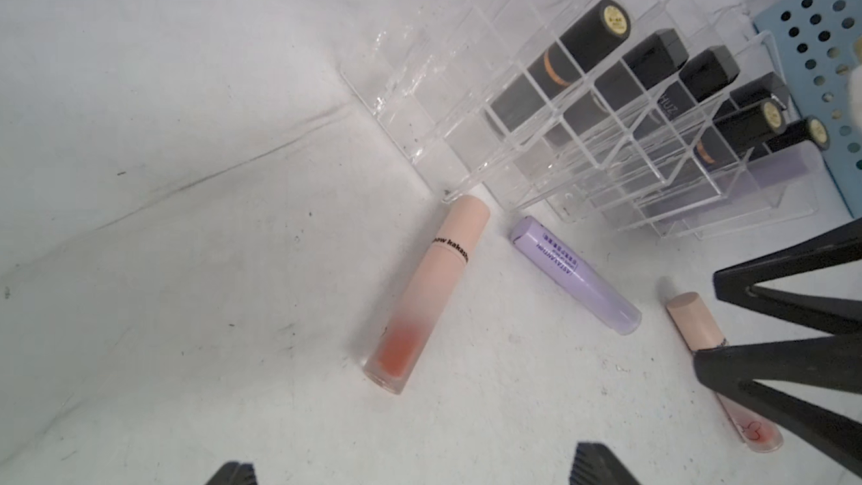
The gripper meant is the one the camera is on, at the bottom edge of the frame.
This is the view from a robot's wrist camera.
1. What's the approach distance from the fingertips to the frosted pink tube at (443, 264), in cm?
10.5
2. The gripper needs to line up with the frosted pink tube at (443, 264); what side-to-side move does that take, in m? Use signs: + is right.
0.024
